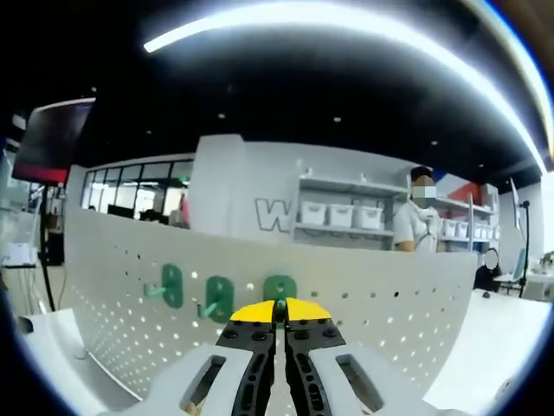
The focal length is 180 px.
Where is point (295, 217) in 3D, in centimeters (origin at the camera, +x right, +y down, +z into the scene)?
(16.7, 3.8, 201.7)

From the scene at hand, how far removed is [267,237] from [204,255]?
100.62 inches

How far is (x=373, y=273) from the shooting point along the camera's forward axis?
0.134 m

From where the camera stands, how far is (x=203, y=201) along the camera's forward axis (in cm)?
265.4

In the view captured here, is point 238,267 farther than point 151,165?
No

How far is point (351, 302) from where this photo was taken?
0.132 metres

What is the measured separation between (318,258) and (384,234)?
221.8 centimetres

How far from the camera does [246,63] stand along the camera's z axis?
1373mm

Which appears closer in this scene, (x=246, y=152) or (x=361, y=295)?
(x=361, y=295)

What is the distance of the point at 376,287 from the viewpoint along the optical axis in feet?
0.434

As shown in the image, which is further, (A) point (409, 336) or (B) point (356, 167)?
(B) point (356, 167)

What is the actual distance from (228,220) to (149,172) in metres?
2.811

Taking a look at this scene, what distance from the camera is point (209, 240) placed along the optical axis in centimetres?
14.6

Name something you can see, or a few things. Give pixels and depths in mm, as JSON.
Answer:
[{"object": "pegboard", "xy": [389, 312], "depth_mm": 128}]

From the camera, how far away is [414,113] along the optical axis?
1596 millimetres

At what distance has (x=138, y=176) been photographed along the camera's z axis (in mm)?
3569

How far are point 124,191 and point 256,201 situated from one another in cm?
388.3

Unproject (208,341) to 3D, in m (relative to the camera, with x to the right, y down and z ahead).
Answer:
(-0.069, 0.122, 0.135)
